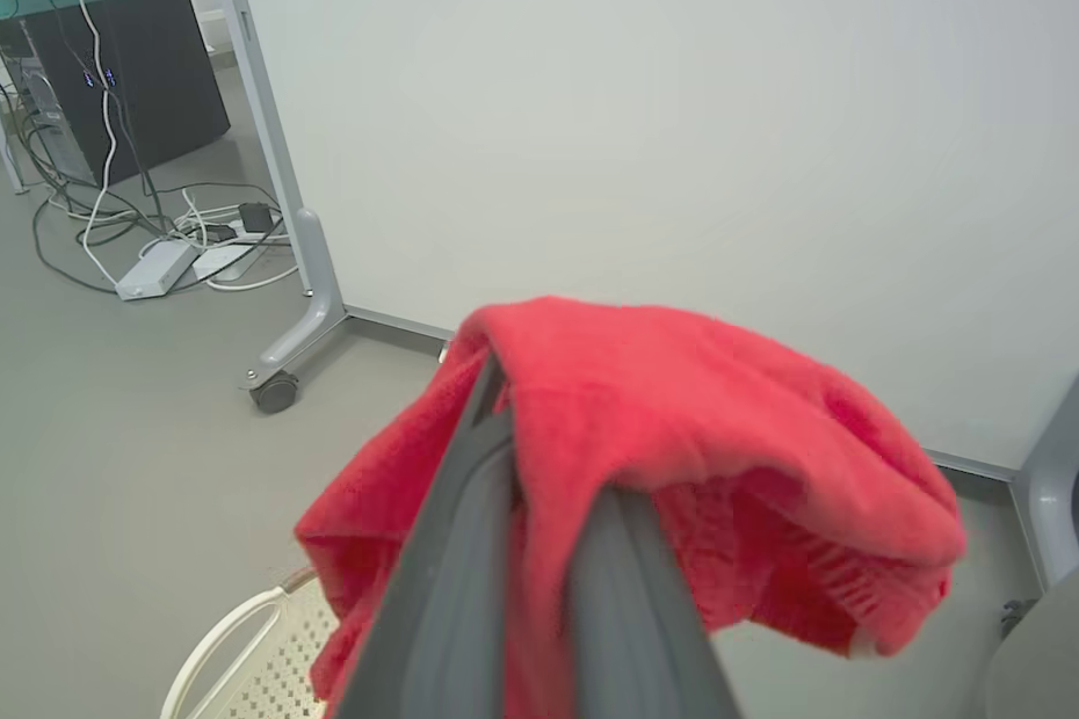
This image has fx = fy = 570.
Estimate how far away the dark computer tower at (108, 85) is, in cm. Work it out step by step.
Physical span ≈ 55.7 cm
Edges: (29, 108), (208, 58)
Span in pixels = √((208 - 29)² + (108 - 58)²) = 186 px
Depth = focal length · physical span / span in pixels = 570 · 55.7 / 186 = 170.7 cm
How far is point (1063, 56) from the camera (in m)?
0.406
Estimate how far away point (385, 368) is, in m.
0.904
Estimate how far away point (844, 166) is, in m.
0.511
